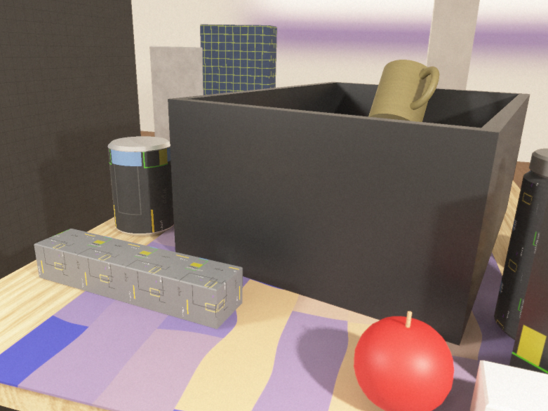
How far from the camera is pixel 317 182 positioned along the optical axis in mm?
385

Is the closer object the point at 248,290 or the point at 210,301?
the point at 210,301

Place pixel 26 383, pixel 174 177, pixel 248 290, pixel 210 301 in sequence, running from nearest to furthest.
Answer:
1. pixel 26 383
2. pixel 210 301
3. pixel 248 290
4. pixel 174 177

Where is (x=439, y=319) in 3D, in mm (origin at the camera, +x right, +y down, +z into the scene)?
(133, 91, 361)

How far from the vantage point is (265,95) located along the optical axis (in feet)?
1.887

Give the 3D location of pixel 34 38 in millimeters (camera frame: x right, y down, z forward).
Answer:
(-411, -287, 776)

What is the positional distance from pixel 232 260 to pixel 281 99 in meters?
0.254

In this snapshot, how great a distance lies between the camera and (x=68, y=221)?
909 millimetres

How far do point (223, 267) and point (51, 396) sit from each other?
0.158m

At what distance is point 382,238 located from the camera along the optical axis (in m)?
0.368

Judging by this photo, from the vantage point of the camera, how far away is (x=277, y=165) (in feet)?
1.318

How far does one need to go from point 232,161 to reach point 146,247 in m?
0.116

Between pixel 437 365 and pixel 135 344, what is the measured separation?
221 millimetres

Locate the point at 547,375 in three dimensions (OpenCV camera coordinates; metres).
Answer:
(0.161, 0.100, 0.266)

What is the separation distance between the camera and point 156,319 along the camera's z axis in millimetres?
383

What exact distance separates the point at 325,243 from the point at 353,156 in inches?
3.30

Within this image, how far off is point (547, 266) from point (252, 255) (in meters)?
0.257

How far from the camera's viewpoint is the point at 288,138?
0.389 meters

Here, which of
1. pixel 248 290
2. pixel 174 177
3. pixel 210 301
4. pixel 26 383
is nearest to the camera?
pixel 26 383

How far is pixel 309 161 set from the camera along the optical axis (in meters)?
0.384

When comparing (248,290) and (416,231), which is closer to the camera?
(416,231)

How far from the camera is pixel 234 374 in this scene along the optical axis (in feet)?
1.053

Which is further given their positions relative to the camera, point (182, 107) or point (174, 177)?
point (174, 177)
